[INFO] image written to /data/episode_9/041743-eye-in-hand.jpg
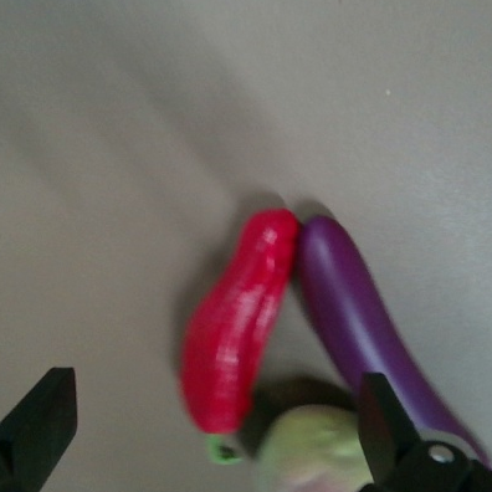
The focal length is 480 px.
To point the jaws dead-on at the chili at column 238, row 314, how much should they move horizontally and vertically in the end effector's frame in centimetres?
0.5 to the right / 0.6 up
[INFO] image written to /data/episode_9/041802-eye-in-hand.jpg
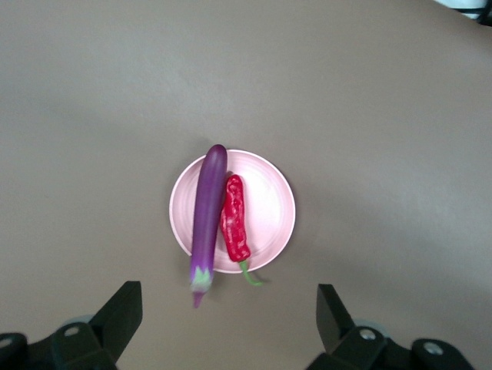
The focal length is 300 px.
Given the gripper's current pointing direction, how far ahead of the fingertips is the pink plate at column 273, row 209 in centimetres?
31.9
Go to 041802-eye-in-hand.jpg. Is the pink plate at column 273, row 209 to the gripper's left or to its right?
right
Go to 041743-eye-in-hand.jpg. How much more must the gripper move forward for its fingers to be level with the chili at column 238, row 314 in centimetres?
8.3
